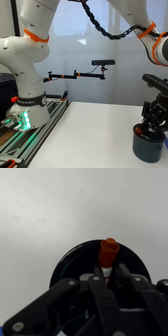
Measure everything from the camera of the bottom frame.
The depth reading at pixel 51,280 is 16.9 cm.
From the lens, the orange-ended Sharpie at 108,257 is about 15.6 cm away.
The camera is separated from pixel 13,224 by 25.3 cm.
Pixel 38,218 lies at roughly 26.0 cm from the camera.
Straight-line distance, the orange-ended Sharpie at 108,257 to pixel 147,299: 6.4 cm.
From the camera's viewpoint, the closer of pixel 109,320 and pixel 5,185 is pixel 109,320.
